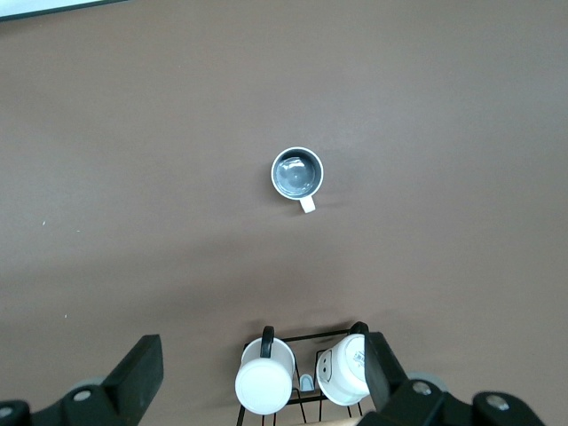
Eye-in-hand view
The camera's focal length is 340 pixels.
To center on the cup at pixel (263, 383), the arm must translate left.
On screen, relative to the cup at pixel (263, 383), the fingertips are higher.
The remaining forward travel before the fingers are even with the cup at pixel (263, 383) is 12.6 inches.
